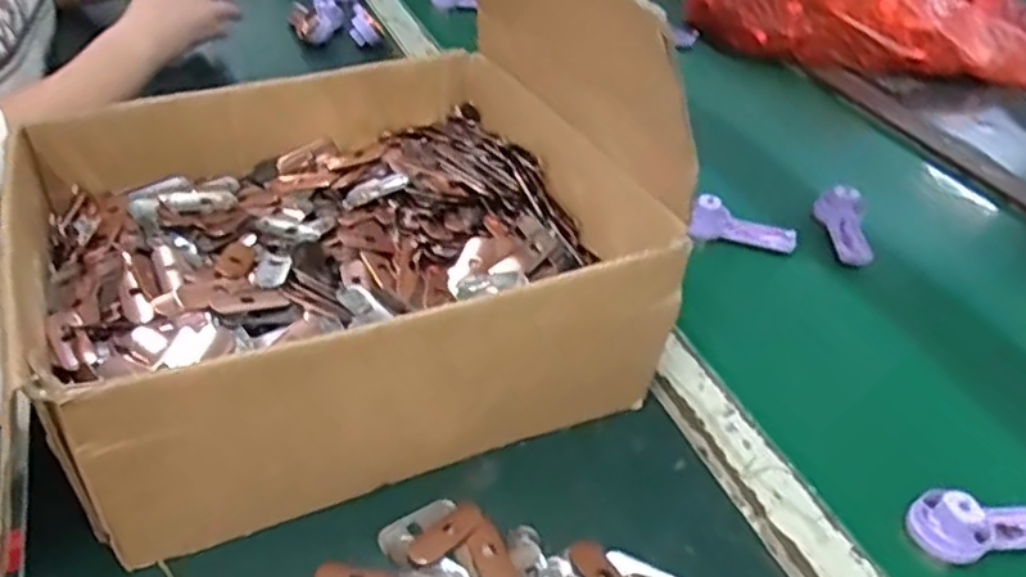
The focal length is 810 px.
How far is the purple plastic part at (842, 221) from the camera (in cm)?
69.3
